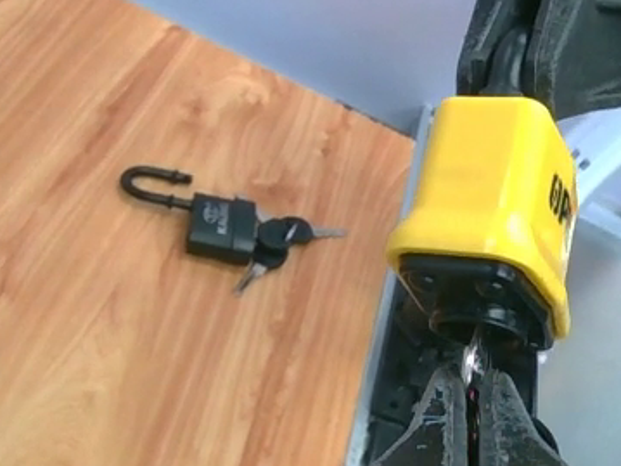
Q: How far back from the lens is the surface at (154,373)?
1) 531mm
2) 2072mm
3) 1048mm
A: 1) 531mm
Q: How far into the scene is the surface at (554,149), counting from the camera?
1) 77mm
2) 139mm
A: 2) 139mm
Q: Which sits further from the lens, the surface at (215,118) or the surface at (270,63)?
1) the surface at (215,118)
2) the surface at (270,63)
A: 2) the surface at (270,63)
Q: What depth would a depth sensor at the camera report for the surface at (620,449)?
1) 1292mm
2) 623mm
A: 2) 623mm
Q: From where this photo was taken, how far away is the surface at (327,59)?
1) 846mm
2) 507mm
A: 1) 846mm
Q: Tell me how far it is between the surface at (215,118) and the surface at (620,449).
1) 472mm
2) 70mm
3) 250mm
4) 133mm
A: 1) 472mm
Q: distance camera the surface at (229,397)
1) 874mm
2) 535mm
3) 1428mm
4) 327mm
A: 2) 535mm
